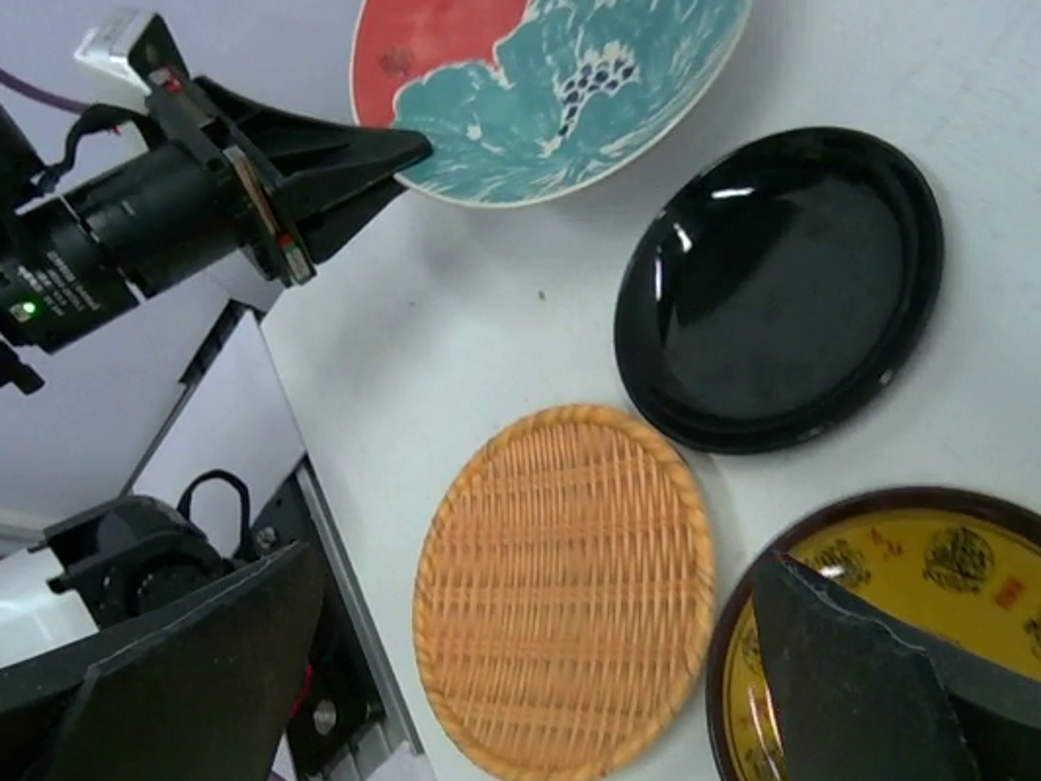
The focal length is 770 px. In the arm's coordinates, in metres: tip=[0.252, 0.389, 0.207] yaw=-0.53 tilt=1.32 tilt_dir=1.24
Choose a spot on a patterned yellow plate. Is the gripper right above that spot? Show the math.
Patterned yellow plate: at (967, 567)
Going straight down, the gripper lands at: (854, 665)
Gap right in the picture ≈ 0.046 m
Gap up in the picture ≈ 0.029 m
Picture right, in the arm's axes = (cos(yaw), sin(yaw)) = (cos(-0.53), sin(-0.53)) = (0.863, -0.506)
Picture up, in the arm's axes = (-sin(yaw), cos(yaw)) = (0.506, 0.863)
Move = gap right · picture right + gap up · picture up = 0.046 · (0.863, -0.506) + 0.029 · (0.506, 0.863) = (0.054, 0.002) m
New position = tip + move = (0.252, 0.389) + (0.054, 0.002) = (0.306, 0.391) m
Length of the move = √(0.054² + 0.002²) = 0.054 m
Lined up (within 0.02 m)? 0.054 ≥ 0.02, so no
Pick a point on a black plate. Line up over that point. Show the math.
Black plate: at (776, 297)
Going straight down, the gripper lands at: (854, 665)
Gap right in the picture ≈ -0.009 m
Gap up in the picture ≈ 0.158 m
Picture right, in the arm's axes = (cos(yaw), sin(yaw)) = (cos(-0.53), sin(-0.53)) = (0.863, -0.506)
Picture up, in the arm's axes = (-sin(yaw), cos(yaw)) = (0.506, 0.863)
Move = gap right · picture right + gap up · picture up = -0.009 · (0.863, -0.506) + 0.158 · (0.506, 0.863) = (0.072, 0.141) m
New position = tip + move = (0.252, 0.389) + (0.072, 0.141) = (0.324, 0.530) m
Length of the move = √(0.072² + 0.141²) = 0.158 m
Already lined up (within 0.02 m)? 0.158 ≥ 0.02, so no
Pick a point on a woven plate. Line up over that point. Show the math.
Woven plate: at (563, 590)
Going straight down, the gripper lands at: (854, 665)
Gap right in the picture ≈ -0.130 m
Gap up in the picture ≈ 0.044 m
Picture right, in the arm's axes = (cos(yaw), sin(yaw)) = (cos(-0.53), sin(-0.53)) = (0.863, -0.506)
Picture up, in the arm's axes = (-sin(yaw), cos(yaw)) = (0.506, 0.863)
Move = gap right · picture right + gap up · picture up = -0.130 · (0.863, -0.506) + 0.044 · (0.506, 0.863) = (-0.090, 0.104) m
New position = tip + move = (0.252, 0.389) + (-0.090, 0.104) = (0.162, 0.493) m
Length of the move = √((-0.090)² + 0.104²) = 0.138 m
Already lined up (within 0.02 m)? 0.138 ≥ 0.02, so no
